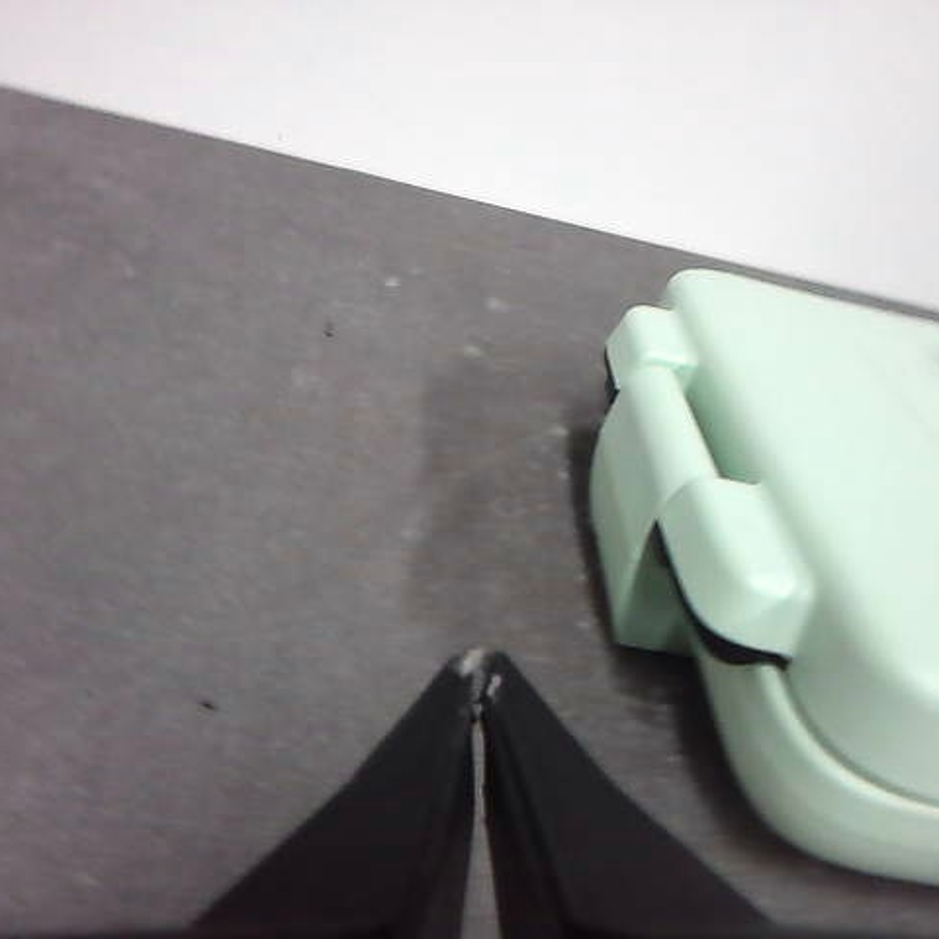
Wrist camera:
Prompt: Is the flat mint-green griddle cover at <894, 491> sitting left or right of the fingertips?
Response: right

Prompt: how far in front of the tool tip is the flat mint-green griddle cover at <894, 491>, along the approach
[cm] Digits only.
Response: 13.7

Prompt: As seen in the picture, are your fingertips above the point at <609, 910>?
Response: yes

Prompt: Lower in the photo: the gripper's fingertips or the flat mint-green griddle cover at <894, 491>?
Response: the gripper's fingertips

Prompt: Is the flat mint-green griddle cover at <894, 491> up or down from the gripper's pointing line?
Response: down

